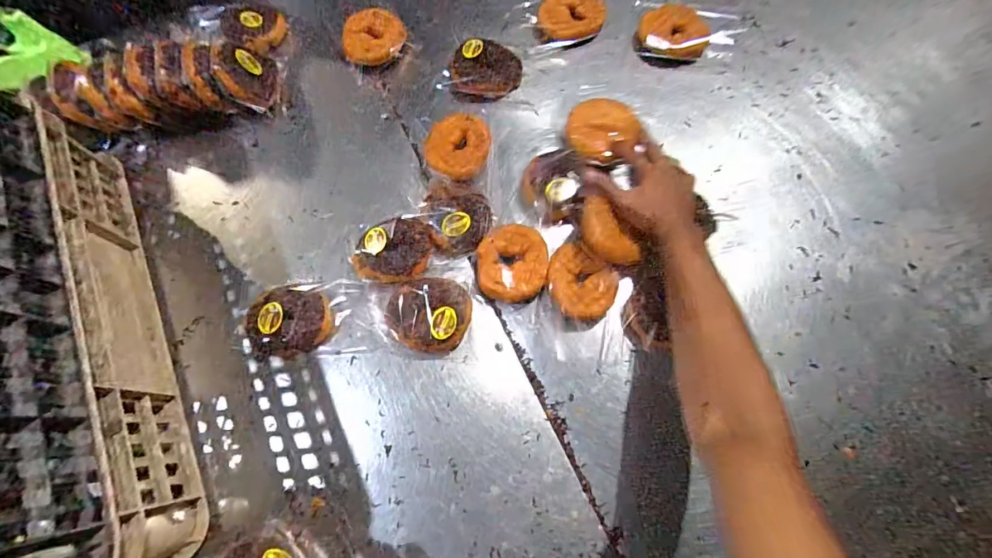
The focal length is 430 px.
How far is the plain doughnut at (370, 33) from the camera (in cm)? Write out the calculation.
Edge pixels: (341, 37), (408, 37)
True size ≈ 10.9 cm
Apparent size = 408 - 341 = 67 px
Depth = focal length · true size / apparent size = 430 · 10.9 / 67 = 70.0 cm
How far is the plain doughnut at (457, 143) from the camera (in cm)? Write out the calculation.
Edge pixels: (422, 147), (490, 147)
True size ≈ 10.3 cm
Apparent size = 490 - 422 = 68 px
Depth = focal length · true size / apparent size = 430 · 10.3 / 68 = 65.1 cm
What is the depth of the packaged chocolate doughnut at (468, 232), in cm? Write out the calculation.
Edge pixels: (427, 208), (490, 208)
True size ≈ 8.7 cm
Apparent size = 490 - 427 = 63 px
Depth = focal length · true size / apparent size = 430 · 8.7 / 63 = 59.4 cm
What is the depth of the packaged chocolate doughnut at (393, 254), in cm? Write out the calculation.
Edge pixels: (355, 250), (434, 250)
True size ≈ 10.8 cm
Apparent size = 434 - 355 = 79 px
Depth = focal length · true size / apparent size = 430 · 10.8 / 79 = 58.8 cm
